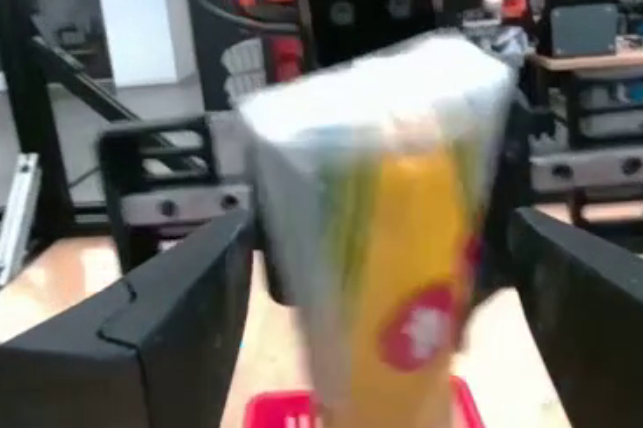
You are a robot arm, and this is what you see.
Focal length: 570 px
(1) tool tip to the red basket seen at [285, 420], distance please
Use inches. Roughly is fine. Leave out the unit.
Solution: 9
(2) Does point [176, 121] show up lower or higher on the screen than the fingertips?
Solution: higher
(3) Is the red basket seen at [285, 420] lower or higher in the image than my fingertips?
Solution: lower
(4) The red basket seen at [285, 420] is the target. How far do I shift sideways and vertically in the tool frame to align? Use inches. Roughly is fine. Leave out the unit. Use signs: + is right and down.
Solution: [-1, 7]
